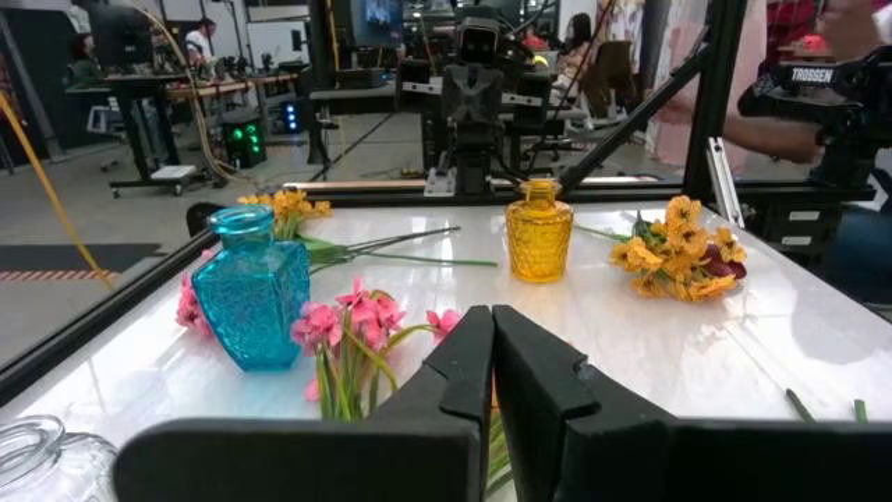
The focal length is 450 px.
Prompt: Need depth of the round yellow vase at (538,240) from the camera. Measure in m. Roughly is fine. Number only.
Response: 0.47

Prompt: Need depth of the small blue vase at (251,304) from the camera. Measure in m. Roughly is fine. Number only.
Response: 0.33

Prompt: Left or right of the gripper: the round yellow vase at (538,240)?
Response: right

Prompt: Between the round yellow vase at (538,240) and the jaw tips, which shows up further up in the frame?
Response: the round yellow vase at (538,240)

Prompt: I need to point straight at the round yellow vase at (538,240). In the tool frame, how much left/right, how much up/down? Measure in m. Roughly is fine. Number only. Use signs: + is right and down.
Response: (0.08, 0.09)

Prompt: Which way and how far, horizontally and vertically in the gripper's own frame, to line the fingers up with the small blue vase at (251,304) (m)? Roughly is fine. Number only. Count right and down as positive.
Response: (-0.16, 0.09)

